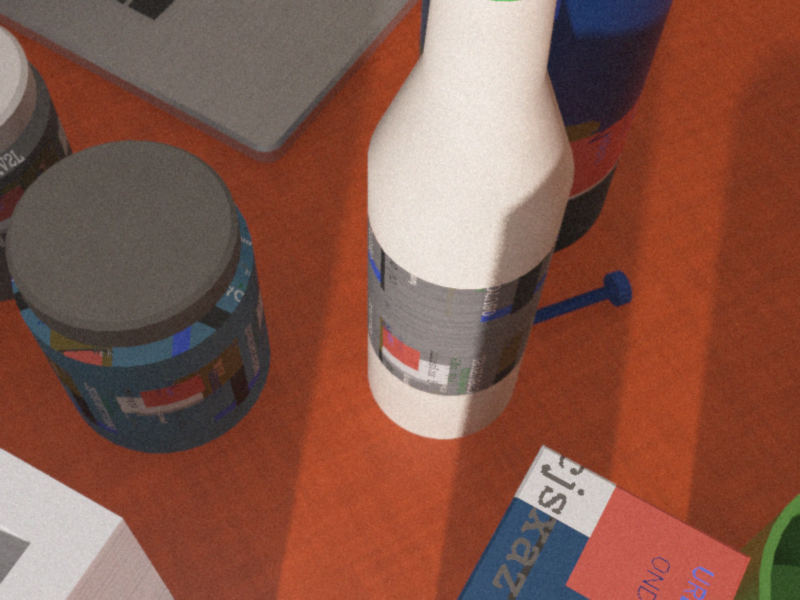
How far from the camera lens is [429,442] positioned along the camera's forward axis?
40.7 cm

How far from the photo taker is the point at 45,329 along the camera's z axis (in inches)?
13.15

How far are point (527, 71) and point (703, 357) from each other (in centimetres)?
21.5

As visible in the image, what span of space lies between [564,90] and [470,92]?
0.110 meters

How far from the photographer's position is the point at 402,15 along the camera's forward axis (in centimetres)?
51.4

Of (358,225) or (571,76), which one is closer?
(571,76)

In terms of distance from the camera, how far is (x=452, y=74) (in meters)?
0.254

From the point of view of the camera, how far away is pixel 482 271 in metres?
0.300

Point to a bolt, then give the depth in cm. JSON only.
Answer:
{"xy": [609, 290], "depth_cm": 43.2}

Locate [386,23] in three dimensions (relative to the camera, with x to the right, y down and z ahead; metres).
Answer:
(-0.007, -0.133, 0.503)

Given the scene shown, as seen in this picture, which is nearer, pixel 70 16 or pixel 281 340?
pixel 281 340

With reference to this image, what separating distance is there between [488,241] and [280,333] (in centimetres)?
16.2

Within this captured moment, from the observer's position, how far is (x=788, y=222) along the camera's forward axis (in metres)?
0.464

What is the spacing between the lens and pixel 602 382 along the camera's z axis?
0.422 meters

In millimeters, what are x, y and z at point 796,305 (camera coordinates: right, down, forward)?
(168, 2, 442)

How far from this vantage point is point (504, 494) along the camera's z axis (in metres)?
0.397

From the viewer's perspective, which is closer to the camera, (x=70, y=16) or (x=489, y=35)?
(x=489, y=35)
